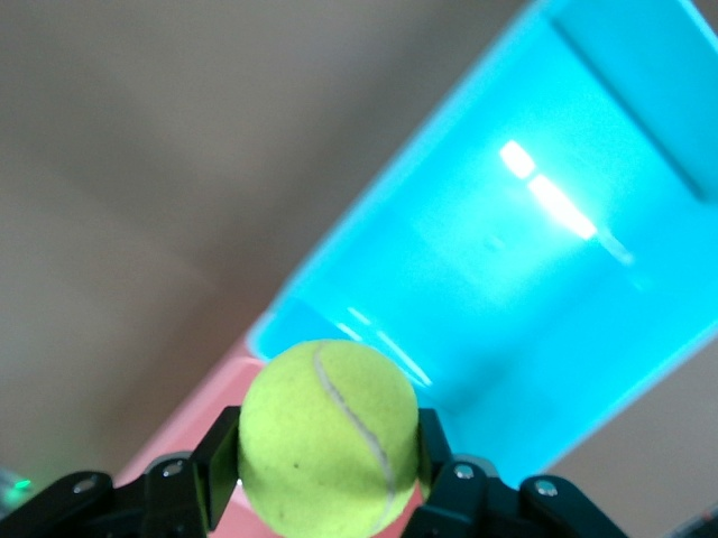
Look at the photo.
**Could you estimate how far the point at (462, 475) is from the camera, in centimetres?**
It's about 11.0 cm away.

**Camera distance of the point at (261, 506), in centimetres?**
It's roughly 13.3 cm from the lens.

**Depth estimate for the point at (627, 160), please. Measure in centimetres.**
I'd say 34.3 cm.

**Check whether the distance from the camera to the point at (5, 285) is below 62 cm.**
Yes

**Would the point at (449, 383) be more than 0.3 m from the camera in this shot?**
Yes

